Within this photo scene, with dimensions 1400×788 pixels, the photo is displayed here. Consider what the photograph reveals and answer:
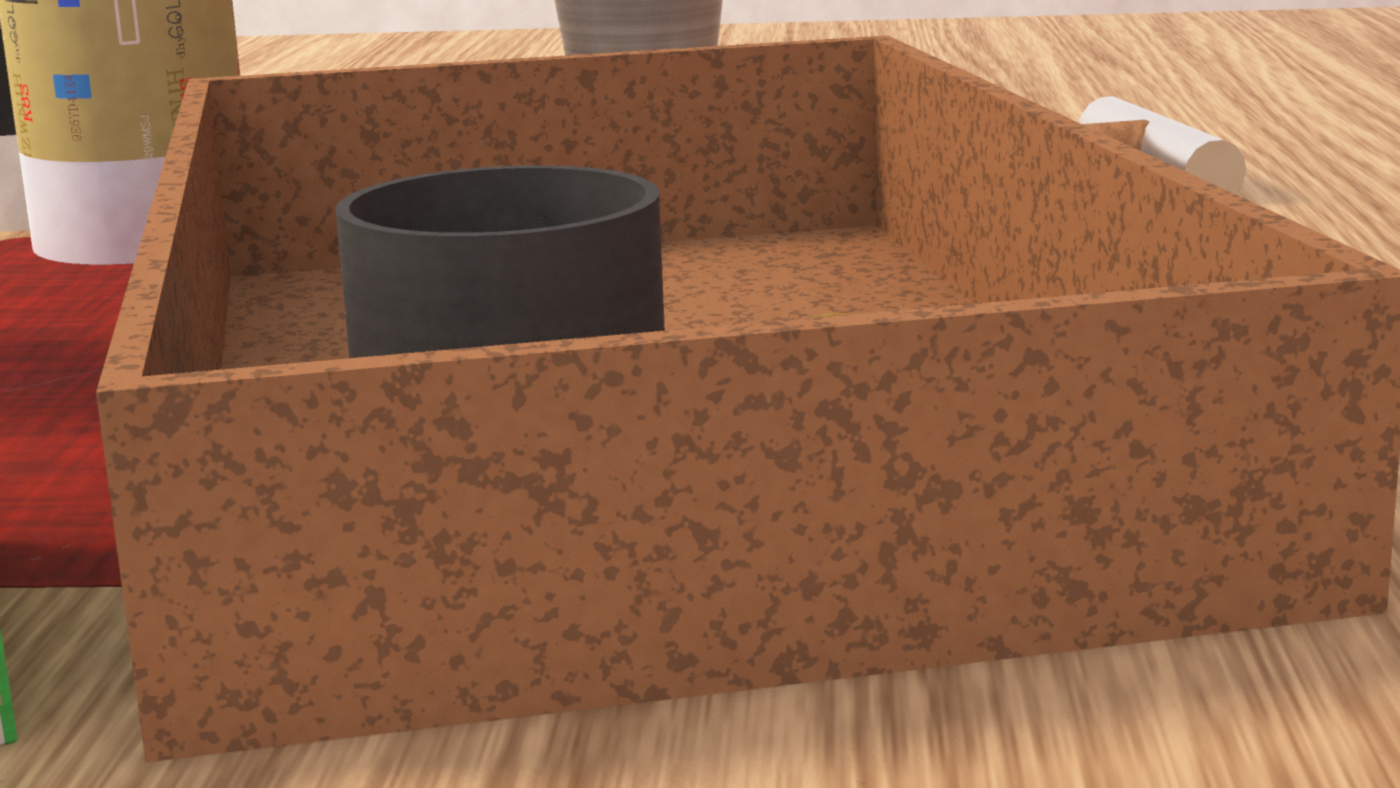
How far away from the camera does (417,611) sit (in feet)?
1.273

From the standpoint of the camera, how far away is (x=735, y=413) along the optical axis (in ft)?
1.275

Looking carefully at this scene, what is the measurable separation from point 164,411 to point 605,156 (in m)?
0.398

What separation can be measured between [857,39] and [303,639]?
0.434 meters

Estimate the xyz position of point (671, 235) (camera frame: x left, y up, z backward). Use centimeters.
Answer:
(1.1, 6.0, -76.3)

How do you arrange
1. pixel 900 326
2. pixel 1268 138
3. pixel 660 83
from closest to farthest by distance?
pixel 900 326 < pixel 660 83 < pixel 1268 138

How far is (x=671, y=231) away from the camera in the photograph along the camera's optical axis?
30.02 inches

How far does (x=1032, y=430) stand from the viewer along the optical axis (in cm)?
40.2

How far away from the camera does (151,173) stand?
76.5 centimetres

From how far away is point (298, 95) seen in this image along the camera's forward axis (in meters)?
0.720

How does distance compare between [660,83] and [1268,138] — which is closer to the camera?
[660,83]

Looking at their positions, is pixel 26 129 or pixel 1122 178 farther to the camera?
pixel 26 129

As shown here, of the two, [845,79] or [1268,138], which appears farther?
[1268,138]

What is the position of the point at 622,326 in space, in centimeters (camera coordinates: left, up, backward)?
(1.7, 1.5, -43.9)

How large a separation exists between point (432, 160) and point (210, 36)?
0.109 m

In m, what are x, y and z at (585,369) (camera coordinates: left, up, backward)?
(0.022, 0.005, -0.380)

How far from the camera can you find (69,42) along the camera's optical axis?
0.746 m

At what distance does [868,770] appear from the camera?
0.375 m

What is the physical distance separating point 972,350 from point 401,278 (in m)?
0.123

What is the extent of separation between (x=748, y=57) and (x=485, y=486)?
39.7 cm

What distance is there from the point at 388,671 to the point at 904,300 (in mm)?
322

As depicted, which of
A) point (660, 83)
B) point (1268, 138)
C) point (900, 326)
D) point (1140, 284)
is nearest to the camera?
point (900, 326)

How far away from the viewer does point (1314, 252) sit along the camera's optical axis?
1.421 ft
